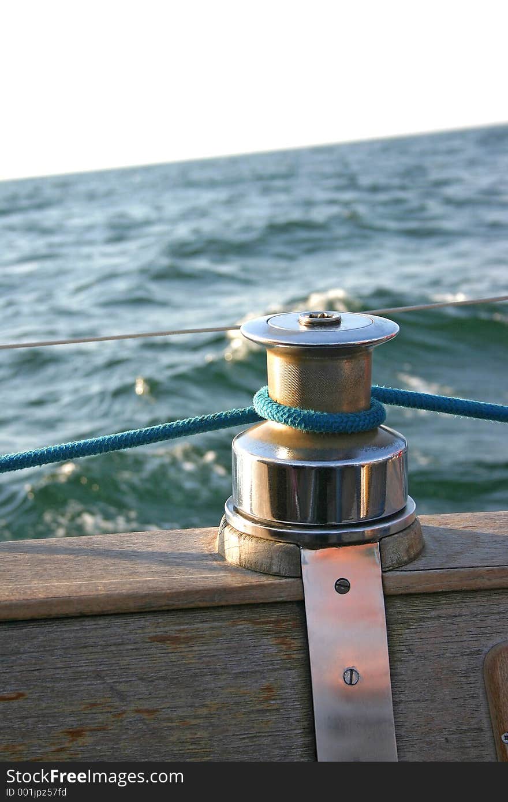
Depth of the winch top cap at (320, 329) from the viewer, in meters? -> 0.894
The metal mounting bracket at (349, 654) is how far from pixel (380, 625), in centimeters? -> 3.1
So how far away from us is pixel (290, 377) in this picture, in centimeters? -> 90.3
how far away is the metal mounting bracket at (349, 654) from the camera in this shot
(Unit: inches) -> 33.6
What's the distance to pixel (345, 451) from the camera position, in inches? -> 34.7
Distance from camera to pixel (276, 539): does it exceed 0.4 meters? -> yes
